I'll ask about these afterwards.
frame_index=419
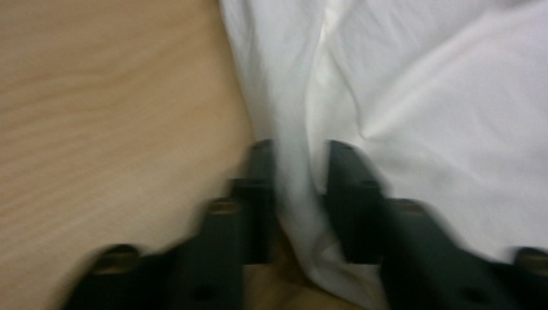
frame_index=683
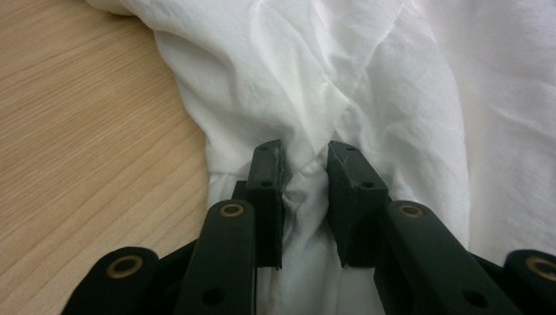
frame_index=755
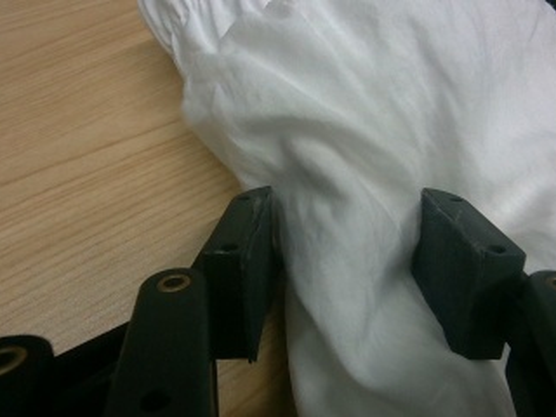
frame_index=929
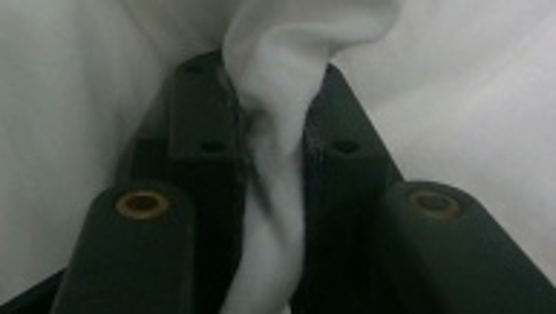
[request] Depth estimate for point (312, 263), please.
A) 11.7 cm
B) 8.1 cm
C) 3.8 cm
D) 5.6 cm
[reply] B
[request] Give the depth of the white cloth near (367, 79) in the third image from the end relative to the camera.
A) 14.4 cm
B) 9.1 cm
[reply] A
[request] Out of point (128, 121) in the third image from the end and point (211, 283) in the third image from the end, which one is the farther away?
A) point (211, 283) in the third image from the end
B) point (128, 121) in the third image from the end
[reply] B
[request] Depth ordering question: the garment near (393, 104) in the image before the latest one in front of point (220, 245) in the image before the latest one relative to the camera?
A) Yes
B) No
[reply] B
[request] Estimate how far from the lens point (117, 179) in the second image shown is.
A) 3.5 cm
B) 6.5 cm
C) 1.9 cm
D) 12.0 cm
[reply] D
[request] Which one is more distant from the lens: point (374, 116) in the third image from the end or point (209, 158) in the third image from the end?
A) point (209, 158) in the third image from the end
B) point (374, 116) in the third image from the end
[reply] B
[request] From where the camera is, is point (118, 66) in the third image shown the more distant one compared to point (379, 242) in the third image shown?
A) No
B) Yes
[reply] B
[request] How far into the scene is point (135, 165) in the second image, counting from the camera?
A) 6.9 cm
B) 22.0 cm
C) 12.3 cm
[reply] C
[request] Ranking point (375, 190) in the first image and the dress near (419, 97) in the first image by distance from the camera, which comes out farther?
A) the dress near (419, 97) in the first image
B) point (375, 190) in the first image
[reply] A
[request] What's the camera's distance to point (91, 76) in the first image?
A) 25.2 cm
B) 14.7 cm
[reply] B
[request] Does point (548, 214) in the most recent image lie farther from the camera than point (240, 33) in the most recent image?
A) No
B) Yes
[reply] B
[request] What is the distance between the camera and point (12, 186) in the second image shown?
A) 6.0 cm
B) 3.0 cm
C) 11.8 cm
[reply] C
